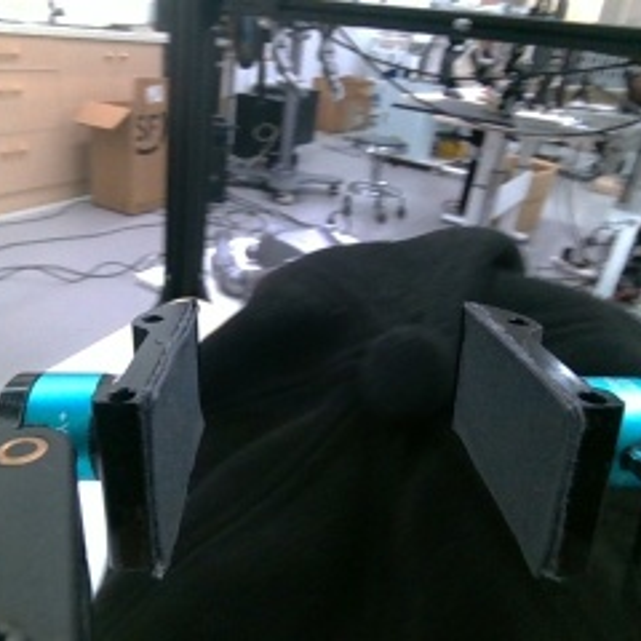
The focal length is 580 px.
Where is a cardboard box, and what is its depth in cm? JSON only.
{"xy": [129, 124], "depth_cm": 283.4}
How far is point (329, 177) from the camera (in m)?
3.787
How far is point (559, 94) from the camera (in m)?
1.925
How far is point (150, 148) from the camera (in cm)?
296.4
